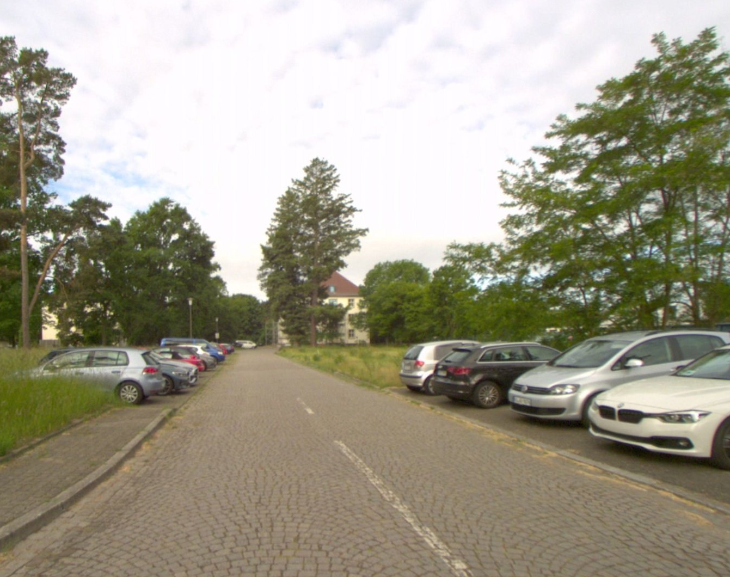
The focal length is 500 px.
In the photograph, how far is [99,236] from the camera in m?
54.4

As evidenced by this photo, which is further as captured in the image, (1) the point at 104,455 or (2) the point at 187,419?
(2) the point at 187,419

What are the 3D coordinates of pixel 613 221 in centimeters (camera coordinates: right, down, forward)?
(766, -200, 1817)

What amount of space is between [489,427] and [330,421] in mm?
3055

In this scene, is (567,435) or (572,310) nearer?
(567,435)

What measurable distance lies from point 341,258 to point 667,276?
60845 mm

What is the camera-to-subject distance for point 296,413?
11022 mm

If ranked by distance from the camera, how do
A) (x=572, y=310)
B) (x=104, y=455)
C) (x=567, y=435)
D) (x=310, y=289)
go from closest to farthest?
(x=104, y=455)
(x=567, y=435)
(x=572, y=310)
(x=310, y=289)

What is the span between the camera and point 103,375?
1101cm

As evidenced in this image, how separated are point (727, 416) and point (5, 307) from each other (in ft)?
197

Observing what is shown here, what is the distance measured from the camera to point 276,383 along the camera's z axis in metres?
18.1

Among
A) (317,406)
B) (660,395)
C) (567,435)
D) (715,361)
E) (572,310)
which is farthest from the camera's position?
(572,310)

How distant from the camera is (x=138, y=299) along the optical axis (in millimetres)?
68874

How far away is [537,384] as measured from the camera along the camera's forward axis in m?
9.44

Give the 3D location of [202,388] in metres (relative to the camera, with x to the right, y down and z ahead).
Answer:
(-6.13, 3.67, 17.39)

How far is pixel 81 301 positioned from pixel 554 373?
190 feet

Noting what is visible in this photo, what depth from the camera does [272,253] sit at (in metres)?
76.3

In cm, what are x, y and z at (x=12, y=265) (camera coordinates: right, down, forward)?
(-3991, -290, 5031)

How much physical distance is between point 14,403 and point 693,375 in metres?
10.1

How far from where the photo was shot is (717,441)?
20.3 feet

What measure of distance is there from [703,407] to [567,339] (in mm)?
10737

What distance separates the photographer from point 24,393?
22.4 ft

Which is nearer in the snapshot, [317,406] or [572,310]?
[317,406]
